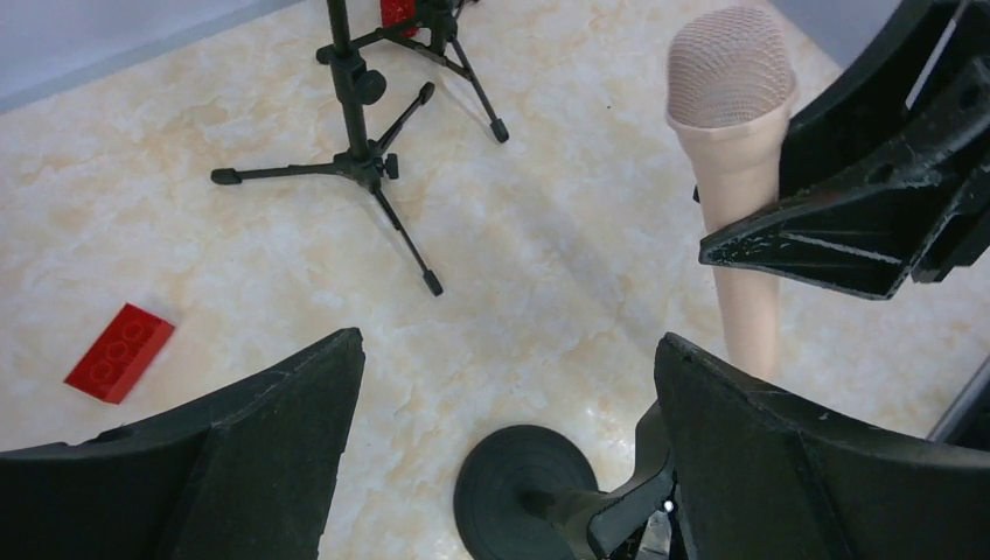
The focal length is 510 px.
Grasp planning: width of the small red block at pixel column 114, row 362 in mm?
Roughly 37 millimeters.
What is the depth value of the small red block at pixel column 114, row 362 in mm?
I'd say 347 millimeters.
